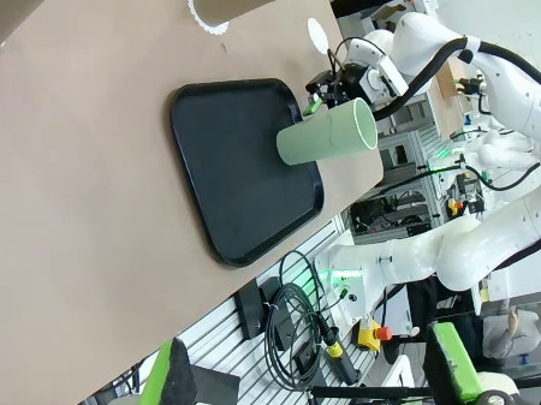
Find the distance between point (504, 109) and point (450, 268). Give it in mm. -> 374 millimeters
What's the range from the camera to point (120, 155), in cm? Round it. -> 48 centimeters
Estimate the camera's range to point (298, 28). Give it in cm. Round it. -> 93 centimeters
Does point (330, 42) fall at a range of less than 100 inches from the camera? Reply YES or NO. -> YES
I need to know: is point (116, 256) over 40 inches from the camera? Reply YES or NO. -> NO
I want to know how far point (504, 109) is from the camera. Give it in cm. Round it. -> 72 centimeters
